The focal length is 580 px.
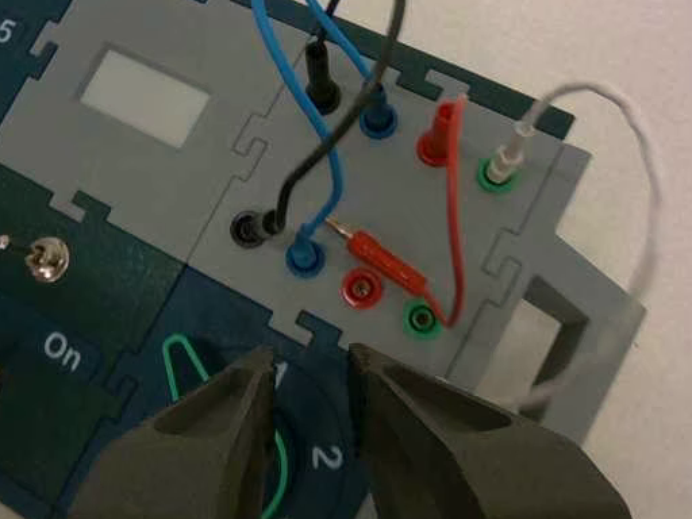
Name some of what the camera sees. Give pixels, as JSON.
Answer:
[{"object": "crossing black lead", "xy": [400, 3]}, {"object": "blue wire", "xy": [288, 79]}]

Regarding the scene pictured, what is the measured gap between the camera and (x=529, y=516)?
72 mm

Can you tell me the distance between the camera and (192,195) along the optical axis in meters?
0.213

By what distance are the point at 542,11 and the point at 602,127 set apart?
0.069m

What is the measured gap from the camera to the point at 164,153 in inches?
8.50

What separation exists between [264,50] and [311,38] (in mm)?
19

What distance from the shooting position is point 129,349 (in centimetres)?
20.4

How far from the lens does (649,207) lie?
29.3cm

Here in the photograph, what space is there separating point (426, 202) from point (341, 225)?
0.103 feet

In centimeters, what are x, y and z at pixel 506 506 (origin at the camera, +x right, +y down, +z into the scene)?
(1.9, 3.0, 7.3)

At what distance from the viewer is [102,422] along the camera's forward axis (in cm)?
20.0

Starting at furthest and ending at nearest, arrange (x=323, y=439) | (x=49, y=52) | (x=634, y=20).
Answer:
(x=634, y=20), (x=49, y=52), (x=323, y=439)

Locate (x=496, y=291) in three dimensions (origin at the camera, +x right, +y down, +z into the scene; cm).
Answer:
(5.1, 1.1, 20.3)

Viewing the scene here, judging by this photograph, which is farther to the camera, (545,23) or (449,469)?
(545,23)

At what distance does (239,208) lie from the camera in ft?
0.692

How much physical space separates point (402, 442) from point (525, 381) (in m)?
0.148

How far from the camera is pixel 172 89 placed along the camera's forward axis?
22.0cm

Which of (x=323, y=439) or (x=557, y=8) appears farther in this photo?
(x=557, y=8)
